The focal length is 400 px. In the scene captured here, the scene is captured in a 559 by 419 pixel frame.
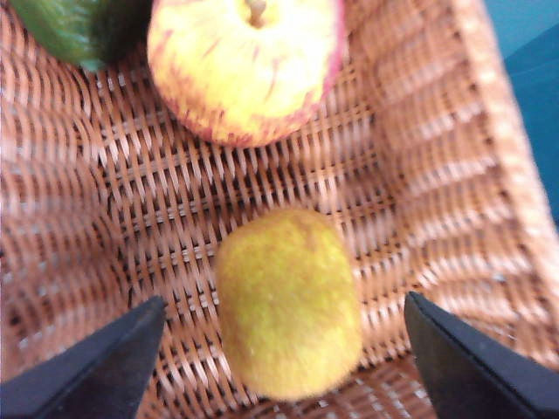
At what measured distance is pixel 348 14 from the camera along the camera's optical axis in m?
0.196

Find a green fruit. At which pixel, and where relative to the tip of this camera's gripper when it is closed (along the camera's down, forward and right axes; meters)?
(78, 31), offset (-0.096, 0.024, -0.078)

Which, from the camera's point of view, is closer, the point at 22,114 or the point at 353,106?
the point at 22,114

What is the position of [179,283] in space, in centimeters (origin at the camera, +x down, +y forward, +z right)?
(3.3, 18.0, -4.8)

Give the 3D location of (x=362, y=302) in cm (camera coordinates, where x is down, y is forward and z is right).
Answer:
(4.4, 19.0, 3.6)

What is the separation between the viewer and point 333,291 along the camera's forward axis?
5.64 inches

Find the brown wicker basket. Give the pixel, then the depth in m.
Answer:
(438, 175), 0.170 m

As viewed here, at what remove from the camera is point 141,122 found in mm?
184

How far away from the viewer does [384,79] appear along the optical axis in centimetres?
18.5

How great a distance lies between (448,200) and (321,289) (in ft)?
0.228

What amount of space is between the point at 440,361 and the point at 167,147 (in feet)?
0.472

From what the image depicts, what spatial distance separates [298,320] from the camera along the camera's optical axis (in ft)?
0.459

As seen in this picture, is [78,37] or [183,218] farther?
[183,218]

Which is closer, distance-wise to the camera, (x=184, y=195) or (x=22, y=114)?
(x=22, y=114)

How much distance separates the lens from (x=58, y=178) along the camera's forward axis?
162mm

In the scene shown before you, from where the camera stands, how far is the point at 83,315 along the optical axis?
15.5cm

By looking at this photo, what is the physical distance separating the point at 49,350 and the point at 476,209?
16.6cm

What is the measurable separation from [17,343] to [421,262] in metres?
0.162

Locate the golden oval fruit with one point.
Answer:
(288,301)

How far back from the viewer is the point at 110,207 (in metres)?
0.180
